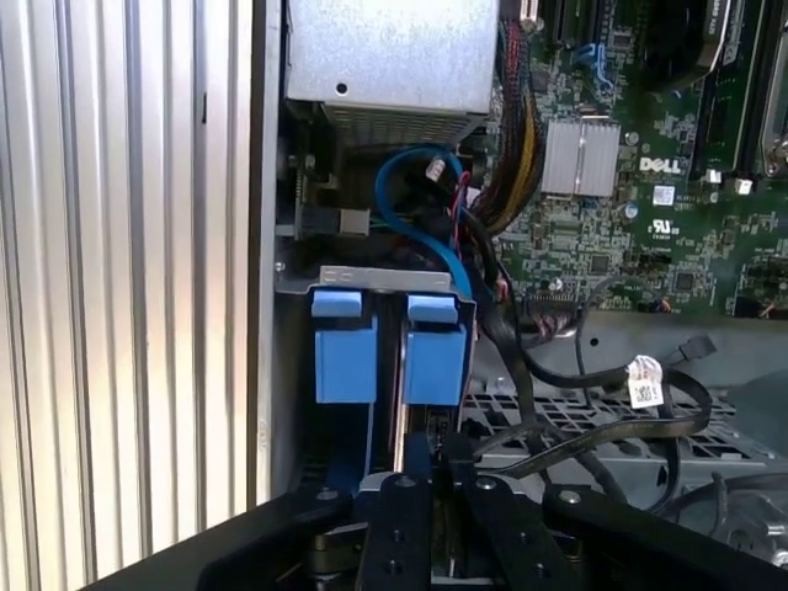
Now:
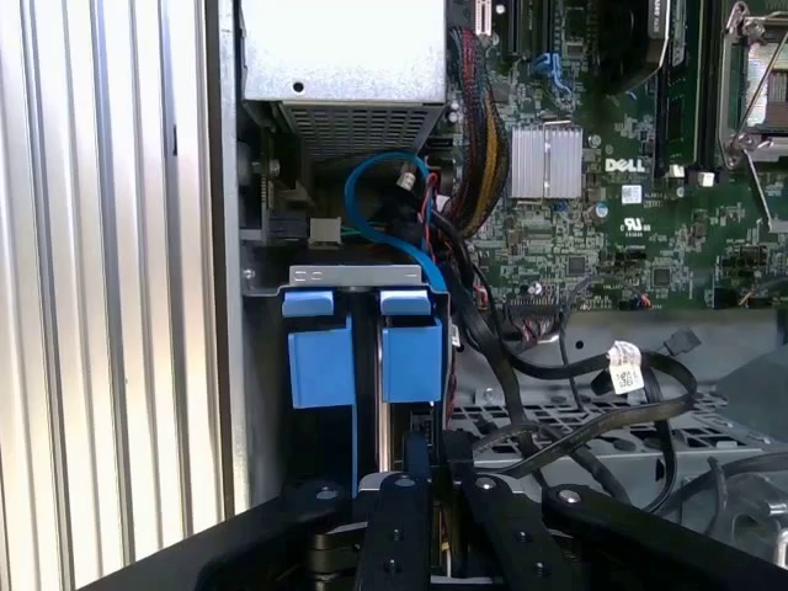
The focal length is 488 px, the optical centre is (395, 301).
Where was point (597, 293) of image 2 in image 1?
[618, 293]
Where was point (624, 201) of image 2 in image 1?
[655, 202]
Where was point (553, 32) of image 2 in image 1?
[601, 21]
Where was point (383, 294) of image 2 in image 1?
[411, 299]
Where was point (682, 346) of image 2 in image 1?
[697, 352]
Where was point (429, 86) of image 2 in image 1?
[474, 96]
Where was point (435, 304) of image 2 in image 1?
[461, 311]
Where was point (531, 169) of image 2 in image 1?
[563, 164]
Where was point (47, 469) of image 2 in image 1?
[70, 422]
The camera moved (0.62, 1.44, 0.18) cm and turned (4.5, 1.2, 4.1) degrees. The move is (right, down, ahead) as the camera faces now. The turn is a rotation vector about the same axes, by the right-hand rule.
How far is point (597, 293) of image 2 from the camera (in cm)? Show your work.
Match in image 1: (618, 293)
Lens distortion: small
With the camera's turn undone = (618, 293) rotated by (-4.5, -1.2, -4.1) degrees = (606, 316)
Parallax in y = 316 − 293 = 23 px
Pixels from centre = 316 − 301 = 15 px
Depth = (focal length × move down − pixels from centre × move ahead) ÷ parallax = (488 × 1.44 − 15 × 0.18) ÷ 23 = (702.72 − 2.7) ÷ 23 = 700.02 ÷ 23 = 30.4 cm
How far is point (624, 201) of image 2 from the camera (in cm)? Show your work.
Match in image 1: (655, 202)
Lens distortion: small
With the camera's turn undone = (655, 202) rotated by (-4.5, -1.2, -4.1) degrees = (632, 225)
Parallax in y = 225 − 201 = 24 px
Pixels from centre = 225 − 301 = -76 px
Depth = (focal length × move down − pixels from centre × move ahead) ÷ parallax = (488 × 1.44 − (-76) × 0.18) ÷ 24 = (702.72 − (-13.68)) ÷ 24 = 716.4 ÷ 24 = 29.8 cm
